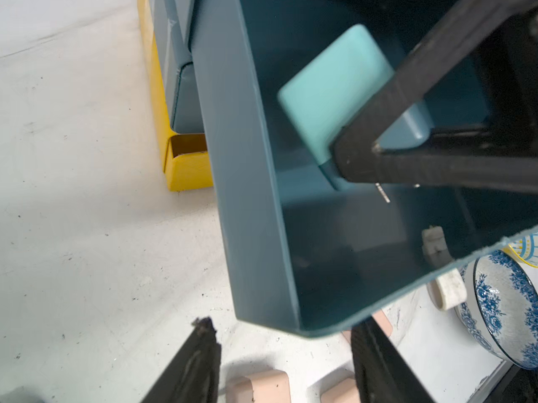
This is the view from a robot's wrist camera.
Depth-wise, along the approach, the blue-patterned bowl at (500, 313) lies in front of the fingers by 18.7 centimetres.
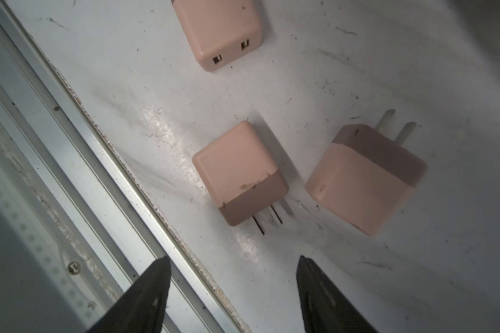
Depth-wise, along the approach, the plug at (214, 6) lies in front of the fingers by 6.4 centimetres.
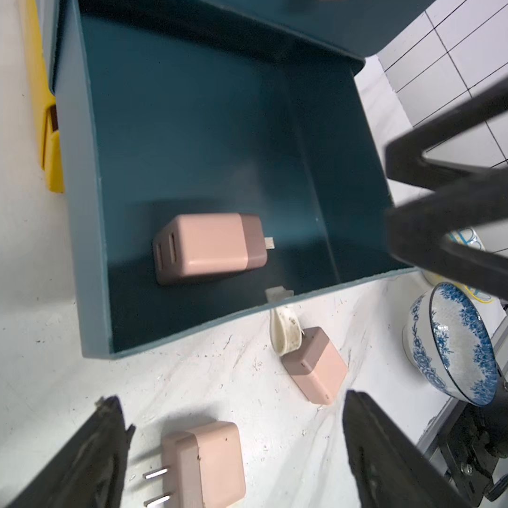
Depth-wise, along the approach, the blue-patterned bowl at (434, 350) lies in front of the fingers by 17.0 centimetres.
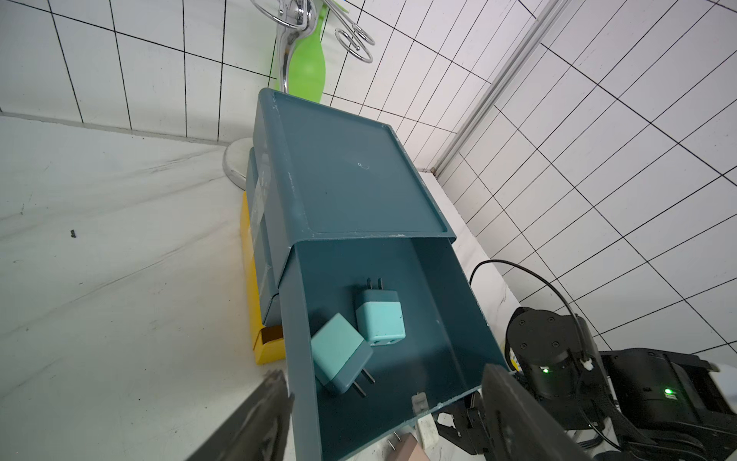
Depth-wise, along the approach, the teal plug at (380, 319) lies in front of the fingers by 11.3 centimetres.
